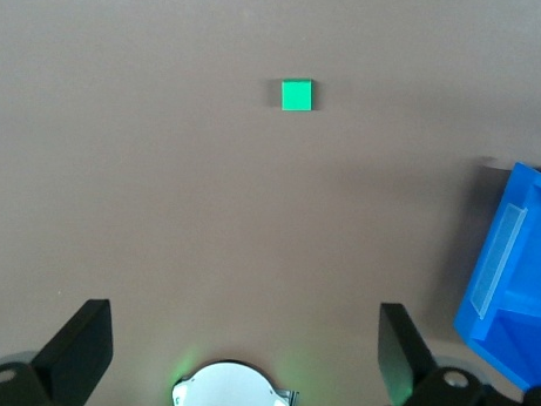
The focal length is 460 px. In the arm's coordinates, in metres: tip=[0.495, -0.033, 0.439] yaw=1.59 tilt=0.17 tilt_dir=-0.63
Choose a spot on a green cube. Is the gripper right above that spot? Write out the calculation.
Green cube: at (296, 95)
Going straight down, the gripper lands at: (301, 132)
Gap right in the image ≈ -0.005 m
Gap up in the image ≈ 0.050 m
Image right, in the arm's axes = (cos(yaw), sin(yaw)) = (cos(1.59), sin(1.59)) = (-0.019, 1.000)
Image up, in the arm's axes = (-sin(yaw), cos(yaw)) = (-1.000, -0.019)
Move = gap right * image right + gap up * image up = -0.005 * (-0.019, 1.000) + 0.050 * (-1.000, -0.019) = (-0.050, -0.006) m
New position = tip + move = (0.495, -0.033) + (-0.050, -0.006) = (0.445, -0.039) m
Distance to move = sqrt((-0.050)^2 + (-0.006)^2) = 0.050 m
Lined up (within 0.02 m)? 0.050 >= 0.02, so no
